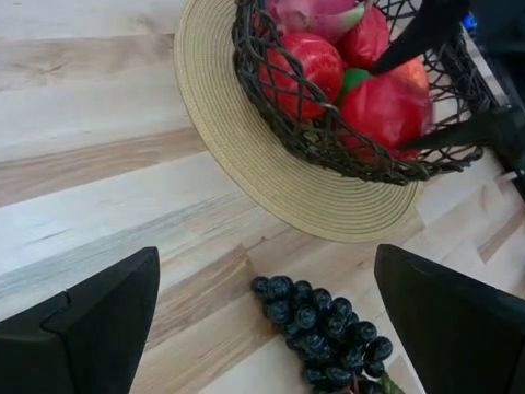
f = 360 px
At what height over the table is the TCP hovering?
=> about 18 centimeters
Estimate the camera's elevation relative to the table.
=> about 27 centimeters
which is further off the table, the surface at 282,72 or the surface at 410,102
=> the surface at 410,102
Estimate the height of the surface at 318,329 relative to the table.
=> about 4 centimeters
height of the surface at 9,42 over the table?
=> about 0 centimeters
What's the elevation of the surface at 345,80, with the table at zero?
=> about 8 centimeters
